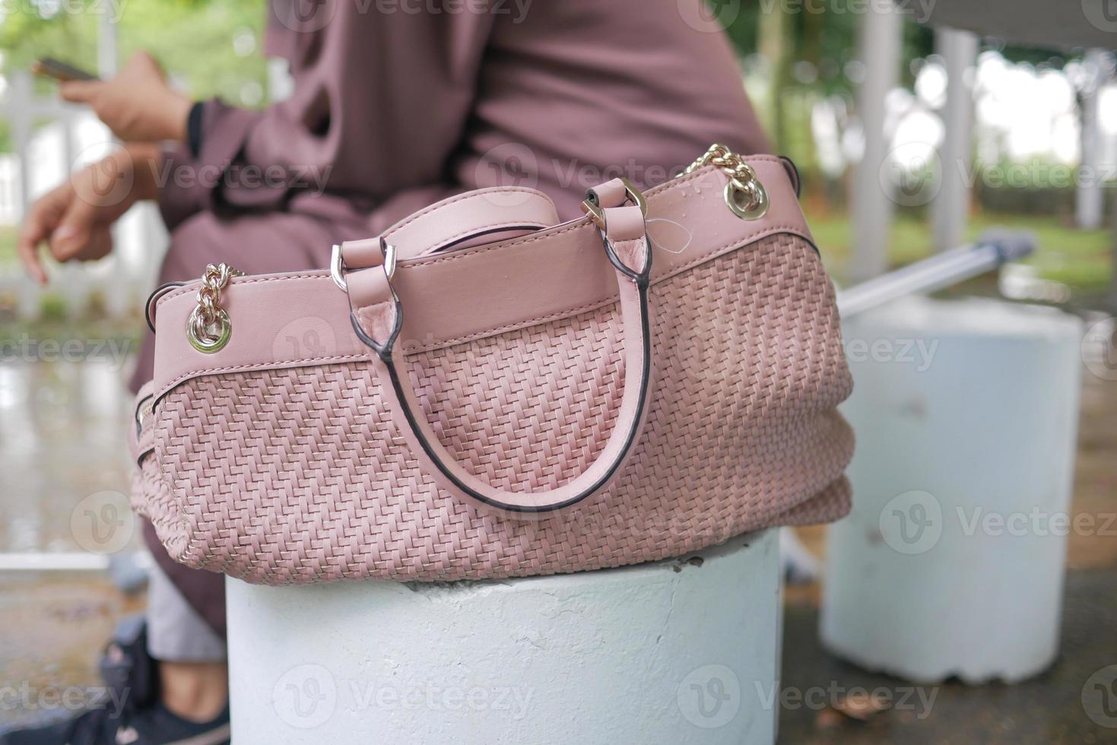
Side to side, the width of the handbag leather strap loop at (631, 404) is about 136 millimeters.
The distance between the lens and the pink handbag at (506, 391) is 757 millimeters.
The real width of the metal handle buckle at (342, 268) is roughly 33 millimeters.
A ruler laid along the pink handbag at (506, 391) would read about 369 millimeters.
